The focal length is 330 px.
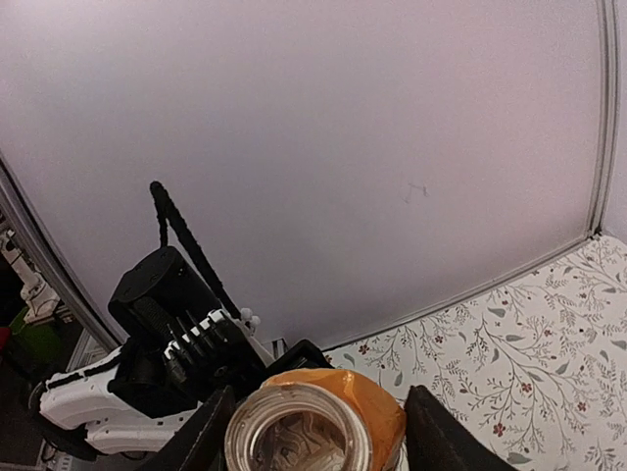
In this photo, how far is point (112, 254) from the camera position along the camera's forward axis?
444mm

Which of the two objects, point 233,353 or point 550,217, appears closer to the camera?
point 233,353

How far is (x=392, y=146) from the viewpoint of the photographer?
44.0cm

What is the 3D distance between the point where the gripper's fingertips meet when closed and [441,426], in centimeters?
4.0

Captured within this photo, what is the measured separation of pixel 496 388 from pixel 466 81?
1.416 ft

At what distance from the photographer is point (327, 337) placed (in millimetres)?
571

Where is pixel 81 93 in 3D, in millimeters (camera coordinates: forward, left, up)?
(325, 295, 177)

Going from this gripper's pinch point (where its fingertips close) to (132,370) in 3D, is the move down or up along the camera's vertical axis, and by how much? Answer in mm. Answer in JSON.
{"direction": "down", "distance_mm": 69}

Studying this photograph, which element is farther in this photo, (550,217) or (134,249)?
(550,217)

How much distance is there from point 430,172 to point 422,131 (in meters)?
0.06

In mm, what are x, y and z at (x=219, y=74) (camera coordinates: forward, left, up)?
(358, 114, 191)

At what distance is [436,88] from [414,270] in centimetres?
29.5

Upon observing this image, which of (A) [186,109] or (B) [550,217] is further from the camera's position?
(B) [550,217]

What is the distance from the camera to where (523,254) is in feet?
1.91

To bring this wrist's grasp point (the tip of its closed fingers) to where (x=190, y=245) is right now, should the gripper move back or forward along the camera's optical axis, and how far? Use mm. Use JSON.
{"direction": "forward", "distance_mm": 149}

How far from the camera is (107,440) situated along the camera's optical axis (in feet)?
1.00

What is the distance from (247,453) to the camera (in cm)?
7.7

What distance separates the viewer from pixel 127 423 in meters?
0.31

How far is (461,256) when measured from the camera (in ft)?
1.81

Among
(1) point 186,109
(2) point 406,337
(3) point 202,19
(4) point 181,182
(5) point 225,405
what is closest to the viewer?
(5) point 225,405

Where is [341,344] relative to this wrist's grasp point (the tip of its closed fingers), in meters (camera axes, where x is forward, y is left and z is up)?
(0.451, -0.043, -0.135)

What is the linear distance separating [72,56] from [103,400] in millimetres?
400

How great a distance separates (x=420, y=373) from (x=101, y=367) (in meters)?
0.42

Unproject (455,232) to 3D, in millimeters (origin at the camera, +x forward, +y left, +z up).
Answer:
(524, -234, 3)

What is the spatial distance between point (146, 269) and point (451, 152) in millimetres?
427

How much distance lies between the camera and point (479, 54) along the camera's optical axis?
1.262 ft

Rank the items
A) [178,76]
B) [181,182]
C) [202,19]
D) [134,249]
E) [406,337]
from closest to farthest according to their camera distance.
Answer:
[202,19] → [178,76] → [181,182] → [134,249] → [406,337]
